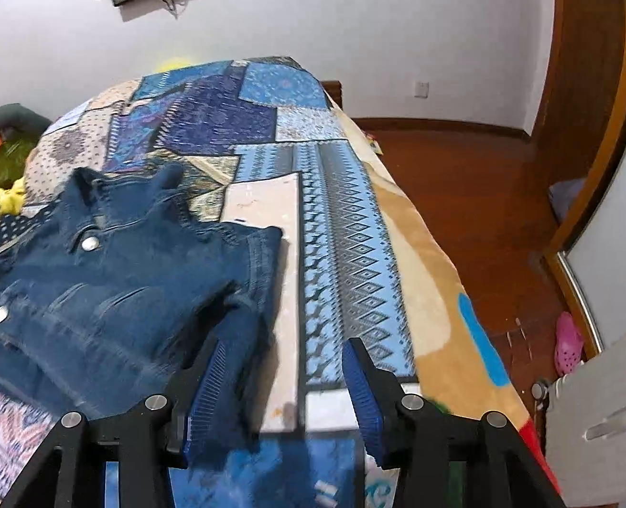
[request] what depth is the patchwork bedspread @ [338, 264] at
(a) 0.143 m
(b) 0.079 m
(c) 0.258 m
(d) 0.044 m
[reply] c
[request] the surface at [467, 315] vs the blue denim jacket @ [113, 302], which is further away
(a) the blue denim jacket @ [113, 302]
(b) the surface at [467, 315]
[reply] b
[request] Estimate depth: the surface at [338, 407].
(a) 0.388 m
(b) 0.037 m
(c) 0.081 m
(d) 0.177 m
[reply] d
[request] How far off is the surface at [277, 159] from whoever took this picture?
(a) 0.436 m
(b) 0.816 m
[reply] a
